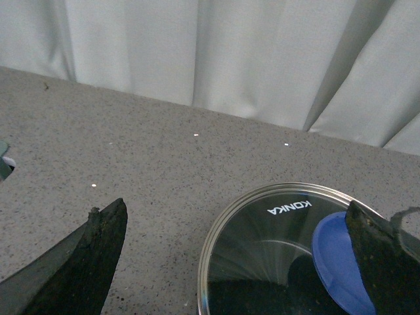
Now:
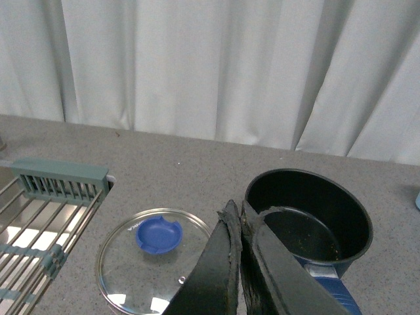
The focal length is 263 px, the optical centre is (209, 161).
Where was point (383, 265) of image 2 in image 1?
out of view
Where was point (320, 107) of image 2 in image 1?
[363, 70]
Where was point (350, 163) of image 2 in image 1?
[389, 159]
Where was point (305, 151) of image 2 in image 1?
[324, 134]
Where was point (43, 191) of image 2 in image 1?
out of view
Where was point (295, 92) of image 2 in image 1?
[326, 40]
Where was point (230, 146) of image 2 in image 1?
[212, 118]
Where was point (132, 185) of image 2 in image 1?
[39, 178]
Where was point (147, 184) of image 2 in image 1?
[65, 177]
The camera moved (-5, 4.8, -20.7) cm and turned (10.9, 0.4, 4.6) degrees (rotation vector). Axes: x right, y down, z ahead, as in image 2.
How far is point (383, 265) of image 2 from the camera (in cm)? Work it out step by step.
In image 1: out of view, so can't triangulate
Estimated depth ≈ 39.5 cm
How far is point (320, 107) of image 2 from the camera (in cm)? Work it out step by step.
In image 1: (363, 70)
Lens distortion: small
Corrected for the turn = (363, 70) rotated by (-10.9, -0.4, -4.6) degrees = (348, 112)
Parallax in x = 348 - 320 = 28 px
Pixels from centre = 348 - 209 = 139 px
Depth = (focal length × move right - pixels from centre × move ahead) / parallax = (263 × (-5) - 139 × (-20.7)) / 28 = (-1315 - (-2877.3)) / 28 = 1562.3 / 28 = 55.8 cm
